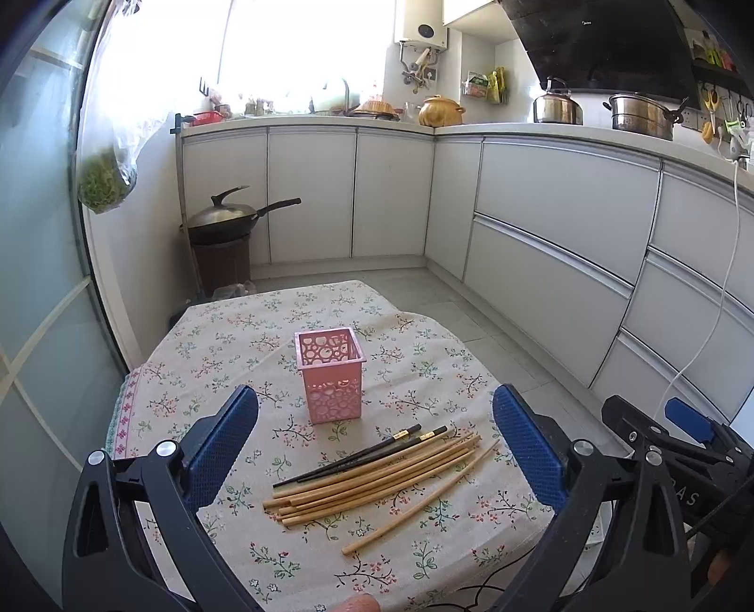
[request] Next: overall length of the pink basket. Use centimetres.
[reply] about 11.9 cm
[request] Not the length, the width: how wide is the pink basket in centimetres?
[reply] about 6.7 cm
